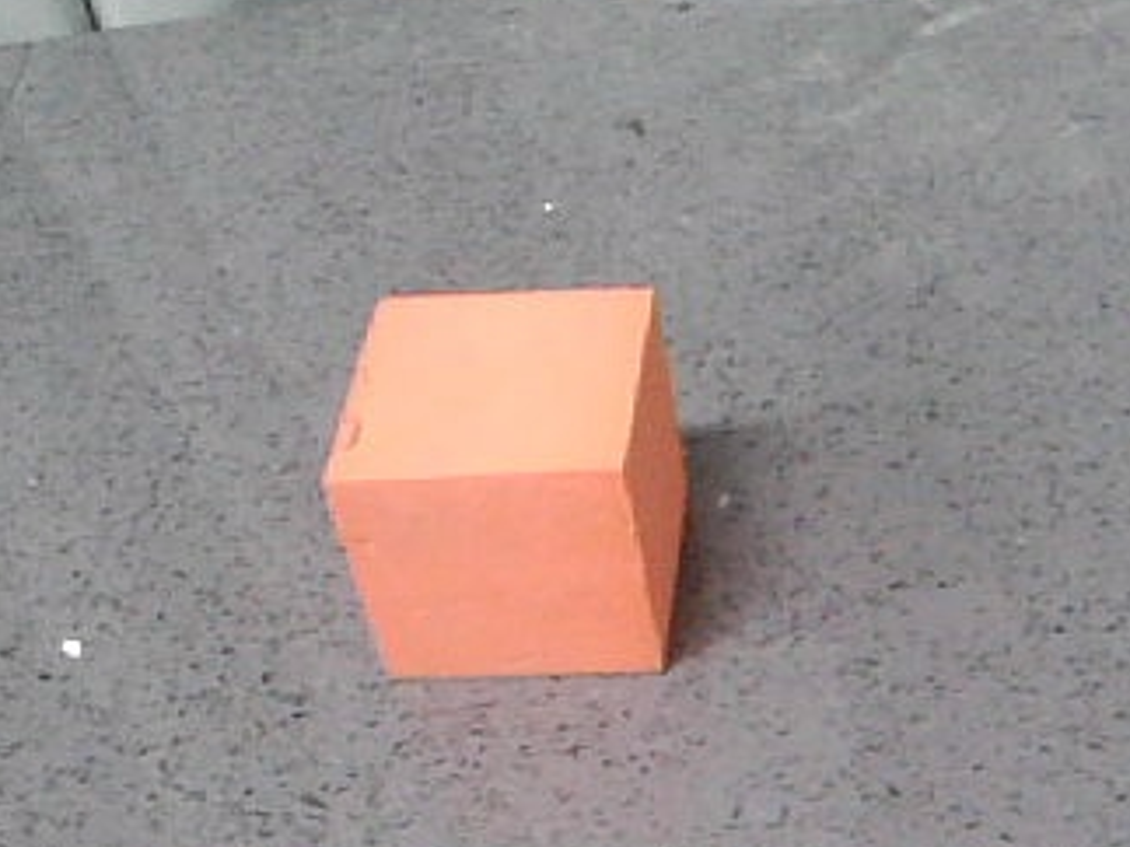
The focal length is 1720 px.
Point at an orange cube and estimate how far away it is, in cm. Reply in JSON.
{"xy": [505, 481], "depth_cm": 33.3}
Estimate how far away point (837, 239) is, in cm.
47.8
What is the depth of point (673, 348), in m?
0.452
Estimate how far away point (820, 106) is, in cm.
52.5
